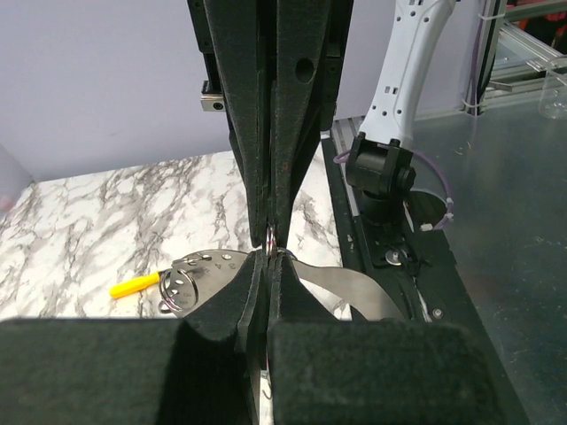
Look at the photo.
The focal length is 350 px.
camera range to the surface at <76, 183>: 31 inches
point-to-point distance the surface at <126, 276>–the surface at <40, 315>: 6 inches
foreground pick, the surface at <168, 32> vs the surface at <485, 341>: The surface at <485, 341>
